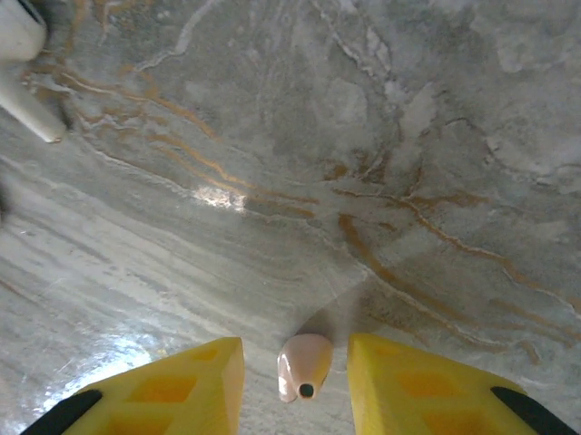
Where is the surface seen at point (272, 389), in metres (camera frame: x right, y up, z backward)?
(-0.006, -0.058, -0.118)

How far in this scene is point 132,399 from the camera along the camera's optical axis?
6.3 centimetres

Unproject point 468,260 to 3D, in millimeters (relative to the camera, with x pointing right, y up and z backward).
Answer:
(39, -9, -78)

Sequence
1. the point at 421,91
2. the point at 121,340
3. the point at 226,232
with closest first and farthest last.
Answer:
1. the point at 421,91
2. the point at 226,232
3. the point at 121,340

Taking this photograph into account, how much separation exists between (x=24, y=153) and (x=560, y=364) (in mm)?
149

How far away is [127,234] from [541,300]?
0.349ft

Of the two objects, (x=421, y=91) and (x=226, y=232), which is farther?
(x=226, y=232)

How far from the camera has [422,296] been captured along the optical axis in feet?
0.282

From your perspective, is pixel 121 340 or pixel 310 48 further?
pixel 121 340

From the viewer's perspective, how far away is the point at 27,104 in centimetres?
8.0

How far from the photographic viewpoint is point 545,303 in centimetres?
7.8

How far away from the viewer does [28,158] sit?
0.097 m

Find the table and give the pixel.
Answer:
[408,136]

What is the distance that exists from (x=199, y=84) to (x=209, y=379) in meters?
0.060

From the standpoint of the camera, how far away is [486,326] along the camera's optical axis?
3.36 inches

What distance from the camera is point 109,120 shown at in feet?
0.279

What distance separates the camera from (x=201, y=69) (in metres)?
0.073

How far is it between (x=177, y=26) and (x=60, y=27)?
2.9 cm
